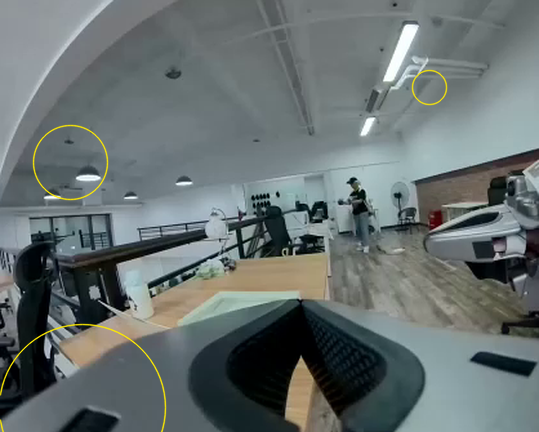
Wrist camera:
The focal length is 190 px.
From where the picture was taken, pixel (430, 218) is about 4.01 m away.
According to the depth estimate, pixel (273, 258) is 1.42 m from the camera.
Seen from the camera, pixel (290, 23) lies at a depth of 1.62 m.
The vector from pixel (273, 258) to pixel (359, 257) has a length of 2.76 m.
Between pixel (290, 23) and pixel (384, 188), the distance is 5.31 m.
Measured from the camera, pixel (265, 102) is 4.03 m away.
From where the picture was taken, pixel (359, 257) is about 3.52 m away.
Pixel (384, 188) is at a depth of 5.41 m.
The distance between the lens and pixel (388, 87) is 2.46 m.
